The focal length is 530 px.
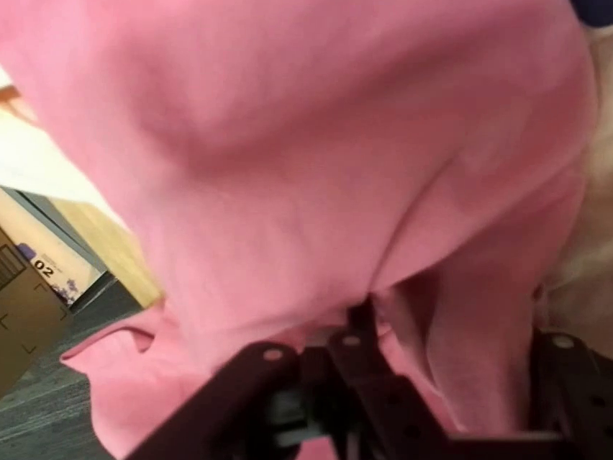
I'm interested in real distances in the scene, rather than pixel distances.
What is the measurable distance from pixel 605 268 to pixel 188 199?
134 mm

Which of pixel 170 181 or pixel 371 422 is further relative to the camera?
pixel 170 181

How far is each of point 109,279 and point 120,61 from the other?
0.63 meters

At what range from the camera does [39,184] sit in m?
0.20

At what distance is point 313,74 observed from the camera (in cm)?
15.2

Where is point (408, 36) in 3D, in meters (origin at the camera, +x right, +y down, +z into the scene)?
(0.029, -0.054, 0.148)

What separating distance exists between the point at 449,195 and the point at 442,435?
0.08m

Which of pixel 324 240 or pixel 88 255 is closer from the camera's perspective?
pixel 324 240

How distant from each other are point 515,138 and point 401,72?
0.04 m

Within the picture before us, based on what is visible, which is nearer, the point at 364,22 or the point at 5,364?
the point at 364,22

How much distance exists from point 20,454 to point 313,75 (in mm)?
2245

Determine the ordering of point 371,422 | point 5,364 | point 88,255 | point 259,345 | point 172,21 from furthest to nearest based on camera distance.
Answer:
point 88,255
point 5,364
point 172,21
point 259,345
point 371,422

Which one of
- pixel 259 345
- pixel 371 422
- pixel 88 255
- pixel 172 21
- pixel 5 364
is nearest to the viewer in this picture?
pixel 371 422

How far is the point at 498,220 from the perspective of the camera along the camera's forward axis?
155 millimetres

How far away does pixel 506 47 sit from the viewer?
147 millimetres

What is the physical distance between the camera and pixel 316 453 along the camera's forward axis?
0.706 ft

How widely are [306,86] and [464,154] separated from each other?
5.0 centimetres

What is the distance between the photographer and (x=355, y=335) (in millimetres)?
127

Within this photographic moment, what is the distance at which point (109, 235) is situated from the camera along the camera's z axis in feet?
0.72

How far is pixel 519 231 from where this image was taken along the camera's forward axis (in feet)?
0.51

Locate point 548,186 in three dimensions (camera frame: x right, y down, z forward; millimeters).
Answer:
(72, -13, 154)

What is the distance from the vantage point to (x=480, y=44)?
147 mm

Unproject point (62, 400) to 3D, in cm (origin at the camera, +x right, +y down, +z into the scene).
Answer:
(-80.1, 56.1, 175.5)
